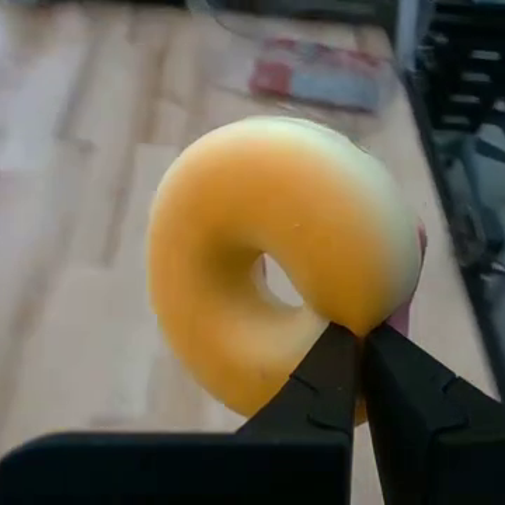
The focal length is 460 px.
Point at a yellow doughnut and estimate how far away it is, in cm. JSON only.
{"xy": [275, 190], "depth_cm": 9.8}
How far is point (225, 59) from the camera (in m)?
0.59
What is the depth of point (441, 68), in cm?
75.6
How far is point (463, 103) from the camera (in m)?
0.82
